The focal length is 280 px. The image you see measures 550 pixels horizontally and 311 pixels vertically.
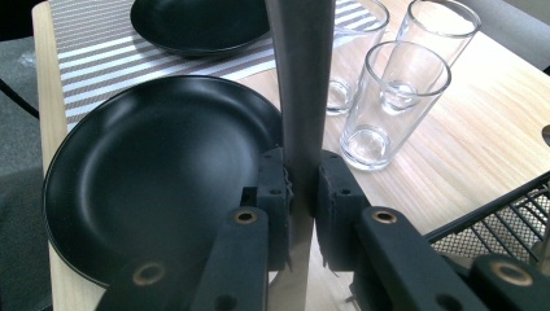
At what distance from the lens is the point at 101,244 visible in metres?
0.215

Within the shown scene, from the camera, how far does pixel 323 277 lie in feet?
0.750

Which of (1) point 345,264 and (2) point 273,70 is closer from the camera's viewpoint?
(1) point 345,264

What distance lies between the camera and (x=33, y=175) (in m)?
0.348

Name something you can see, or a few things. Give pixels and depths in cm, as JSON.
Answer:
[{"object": "table knife", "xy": [298, 97], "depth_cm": 6.8}]

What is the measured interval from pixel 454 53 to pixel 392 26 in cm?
20.9

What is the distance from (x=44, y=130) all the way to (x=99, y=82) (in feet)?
0.272

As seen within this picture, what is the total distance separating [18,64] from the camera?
1306 mm

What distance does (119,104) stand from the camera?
0.283 m

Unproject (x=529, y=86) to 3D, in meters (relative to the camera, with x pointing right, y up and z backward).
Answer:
(0.330, 0.089, -0.361)

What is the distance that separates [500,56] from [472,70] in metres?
0.060

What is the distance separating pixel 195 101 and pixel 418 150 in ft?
0.802

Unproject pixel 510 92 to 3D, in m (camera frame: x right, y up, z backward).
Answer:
(0.299, 0.079, -0.354)

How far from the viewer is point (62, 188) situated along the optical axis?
0.765 ft

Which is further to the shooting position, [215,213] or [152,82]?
[152,82]

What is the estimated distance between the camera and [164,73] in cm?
35.8

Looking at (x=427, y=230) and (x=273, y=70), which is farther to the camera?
(x=273, y=70)

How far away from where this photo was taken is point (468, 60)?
38.7 centimetres
